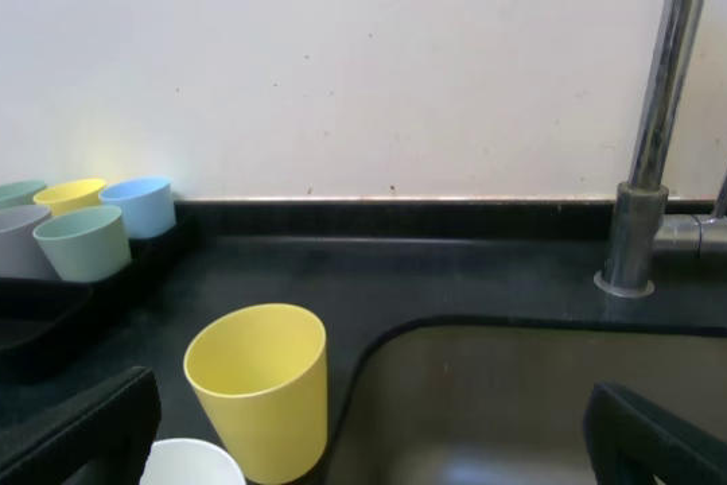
1. Were the faucet exchanged with an item placed at the very middle of the picture, in which direction, left or right, would the faucet be carried?
Left.
2. Should someone who says the white cup located at (187,462) appears right of the gripper in the wrist camera view be corrected?
Yes.
3. Should I advise someone starting from the white cup located at (187,462) to search to the right in the image for the faucet?
Yes.
4. Towing the white cup located at (187,462) and the faucet away from the lens together, is the faucet the trailing one?
No.
